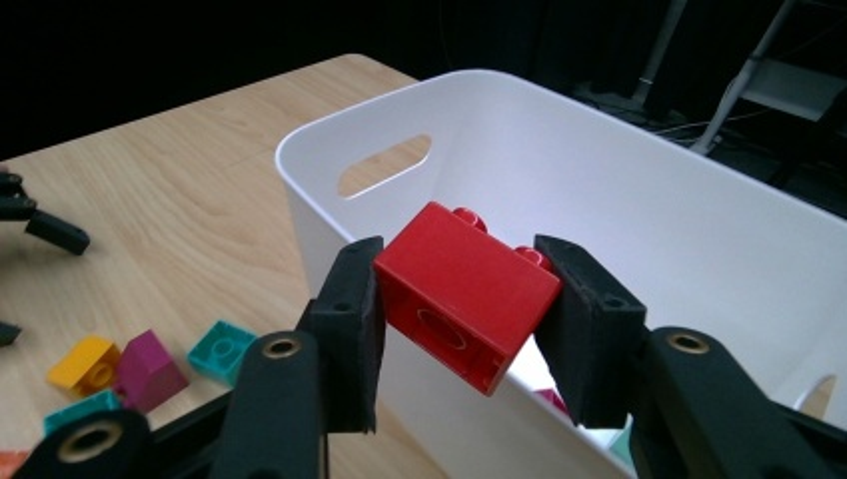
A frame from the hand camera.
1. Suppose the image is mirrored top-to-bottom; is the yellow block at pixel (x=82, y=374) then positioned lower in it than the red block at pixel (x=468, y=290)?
no
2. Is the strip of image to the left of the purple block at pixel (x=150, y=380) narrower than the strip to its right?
yes
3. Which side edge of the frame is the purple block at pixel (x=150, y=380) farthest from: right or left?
right
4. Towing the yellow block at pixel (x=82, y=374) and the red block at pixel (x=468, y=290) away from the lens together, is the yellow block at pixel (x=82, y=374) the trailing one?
no
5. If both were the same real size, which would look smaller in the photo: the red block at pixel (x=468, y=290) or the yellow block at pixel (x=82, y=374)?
the yellow block
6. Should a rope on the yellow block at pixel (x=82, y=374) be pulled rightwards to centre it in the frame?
yes
